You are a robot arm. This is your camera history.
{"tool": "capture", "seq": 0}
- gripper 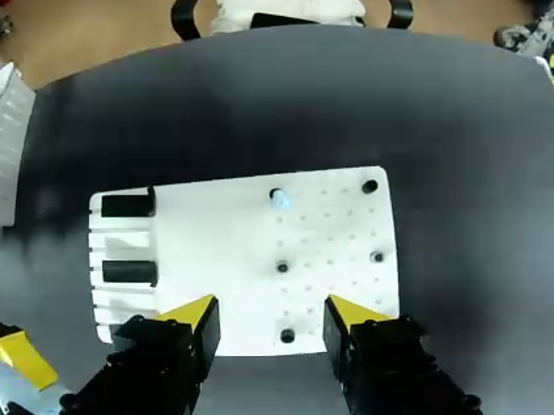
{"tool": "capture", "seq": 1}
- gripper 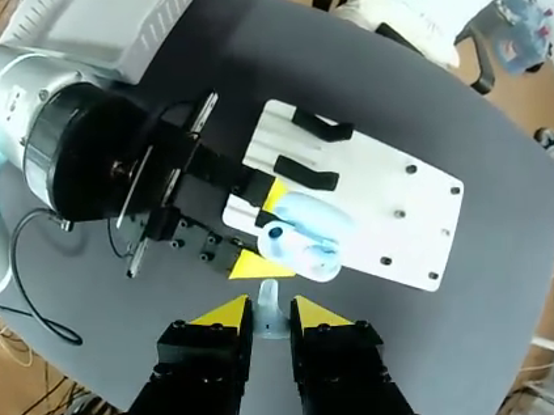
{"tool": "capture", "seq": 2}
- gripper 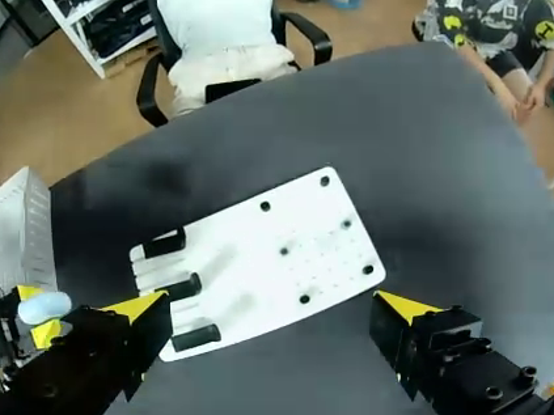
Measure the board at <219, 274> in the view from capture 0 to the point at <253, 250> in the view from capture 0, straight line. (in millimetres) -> 36 millimeters.
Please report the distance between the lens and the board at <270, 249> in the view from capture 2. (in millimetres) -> 327 millimeters.
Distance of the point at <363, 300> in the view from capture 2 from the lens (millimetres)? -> 302 millimeters.
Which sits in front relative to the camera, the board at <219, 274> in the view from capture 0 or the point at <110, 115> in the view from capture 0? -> The board at <219, 274> in the view from capture 0.
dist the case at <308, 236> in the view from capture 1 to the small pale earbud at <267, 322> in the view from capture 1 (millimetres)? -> 64 millimeters.
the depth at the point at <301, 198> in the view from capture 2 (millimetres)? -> 343 millimeters.
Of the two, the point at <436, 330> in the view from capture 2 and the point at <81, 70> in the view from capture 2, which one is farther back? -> The point at <81, 70> in the view from capture 2.
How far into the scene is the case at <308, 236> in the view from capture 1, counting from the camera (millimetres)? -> 151 millimeters.
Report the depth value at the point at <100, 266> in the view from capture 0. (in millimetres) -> 236 millimeters.
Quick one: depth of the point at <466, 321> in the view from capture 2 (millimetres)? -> 66 millimeters.
